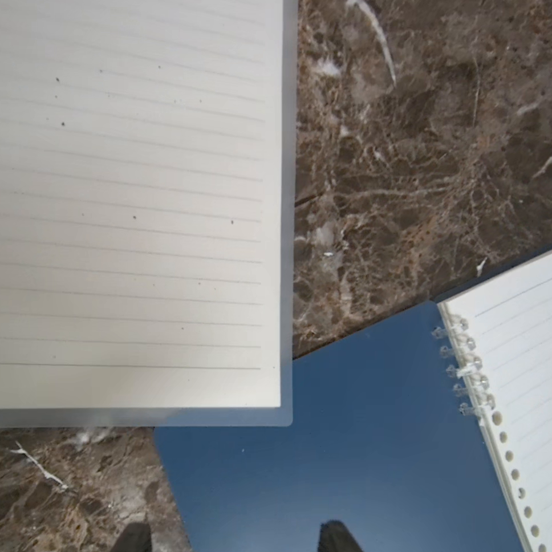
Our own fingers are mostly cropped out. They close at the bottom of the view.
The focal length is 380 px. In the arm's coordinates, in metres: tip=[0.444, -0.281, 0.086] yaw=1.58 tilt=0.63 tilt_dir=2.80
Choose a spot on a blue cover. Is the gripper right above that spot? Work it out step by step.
Blue cover: pixel (380, 461)
Going straight down, the gripper lands at: (193, 474)
Offset right in the image ≈ 0.089 m
Offset up in the image ≈ 0.001 m
Image right, in the arm's axes = (cos(yaw), sin(yaw)) = (cos(1.58), sin(1.58)) = (-0.009, 1.000)
Image up, in the arm's axes = (-sin(yaw), cos(yaw)) = (-1.000, -0.009)
Move = offset right * image right + offset up * image up = 0.089 * (-0.009, 1.000) + 0.001 * (-1.000, -0.009) = (-0.002, 0.089) m
New position = tip + move = (0.444, -0.281) + (-0.002, 0.089) = (0.442, -0.192) m
Length of the move = sqrt((-0.002)^2 + 0.089^2) = 0.089 m
Lined up (within 0.02 m)? 0.089 >= 0.02, so no
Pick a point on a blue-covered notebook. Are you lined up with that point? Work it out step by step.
Blue-covered notebook: pixel (520, 480)
Going straight down, the gripper lands at: (193, 474)
Offset right in the image ≈ 0.171 m
Offset up in the image ≈ -0.012 m
Image right, in the arm's axes = (cos(yaw), sin(yaw)) = (cos(1.58), sin(1.58)) = (-0.009, 1.000)
Image up, in the arm's axes = (-sin(yaw), cos(yaw)) = (-1.000, -0.009)
Move = offset right * image right + offset up * image up = 0.171 * (-0.009, 1.000) + (-0.012) * (-1.000, -0.009) = (0.010, 0.171) m
New position = tip + move = (0.444, -0.281) + (0.010, 0.171) = (0.454, -0.110) m
Length of the move = sqrt(0.010^2 + 0.171^2) = 0.171 m
Lined up (within 0.02 m)? 0.171 >= 0.02, so no
